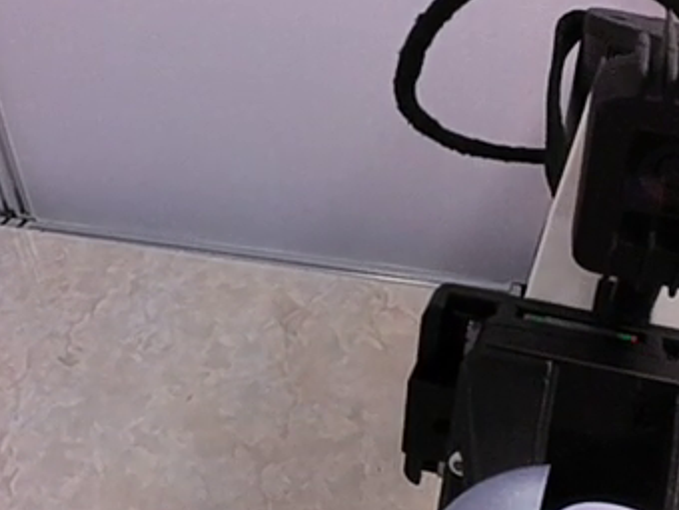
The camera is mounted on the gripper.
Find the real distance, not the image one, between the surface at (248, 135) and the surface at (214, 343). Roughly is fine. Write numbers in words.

Nine inches

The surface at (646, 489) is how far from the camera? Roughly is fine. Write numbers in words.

Six inches

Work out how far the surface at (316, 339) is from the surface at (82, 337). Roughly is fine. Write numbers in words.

Nine inches

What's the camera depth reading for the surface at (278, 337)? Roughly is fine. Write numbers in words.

Twenty-four inches

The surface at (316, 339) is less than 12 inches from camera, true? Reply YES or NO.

NO

